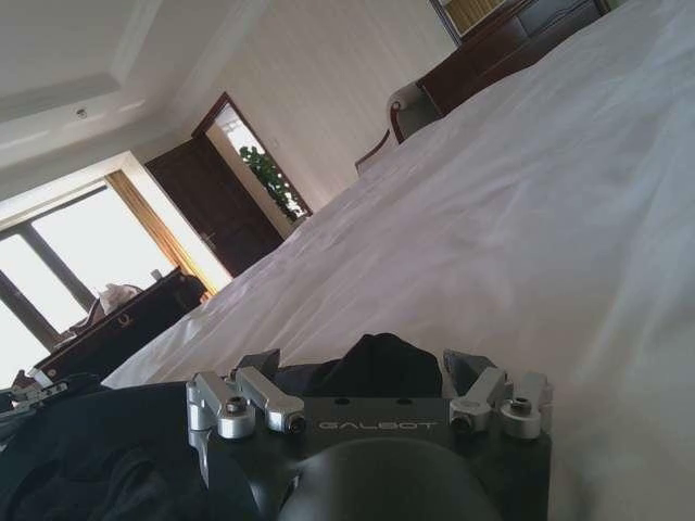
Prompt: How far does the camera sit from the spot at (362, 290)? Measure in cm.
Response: 37.0 centimetres

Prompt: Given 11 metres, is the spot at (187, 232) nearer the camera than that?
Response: yep

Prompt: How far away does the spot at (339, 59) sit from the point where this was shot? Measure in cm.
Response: 376.2 centimetres

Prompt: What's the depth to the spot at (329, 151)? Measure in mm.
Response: 4345 millimetres

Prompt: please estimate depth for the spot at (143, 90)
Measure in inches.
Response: 169.5 inches

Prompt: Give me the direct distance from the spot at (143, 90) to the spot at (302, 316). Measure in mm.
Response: 4734 millimetres

